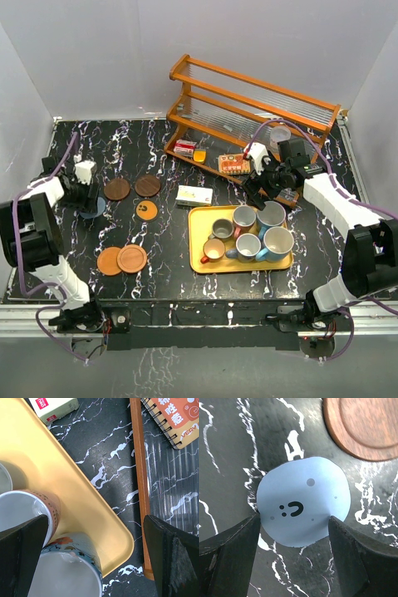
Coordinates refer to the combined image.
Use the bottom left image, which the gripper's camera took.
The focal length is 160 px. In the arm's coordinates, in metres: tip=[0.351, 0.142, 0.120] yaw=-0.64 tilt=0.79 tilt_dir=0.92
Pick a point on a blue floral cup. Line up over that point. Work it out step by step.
Blue floral cup: at (70, 572)
Going straight down, the gripper lands at: (96, 503)
Offset right in the image ≈ -0.037 m
Offset up in the image ≈ -0.093 m
Image right, in the arm's axes = (cos(yaw), sin(yaw)) = (cos(-0.64), sin(-0.64)) = (0.802, -0.597)
Image up, in the arm's axes = (-sin(yaw), cos(yaw)) = (0.597, 0.802)
Move = offset right · image right + offset up · image up = -0.037 · (0.802, -0.597) + (-0.093) · (0.597, 0.802) = (-0.085, -0.052) m
Target = tip + move = (0.351, 0.142) + (-0.085, -0.052) = (0.266, 0.090) m
Length of the move = √((-0.085)² + (-0.052)²) = 0.100 m
Lined up before moving (within 0.02 m)? 0.100 ≥ 0.02, so no
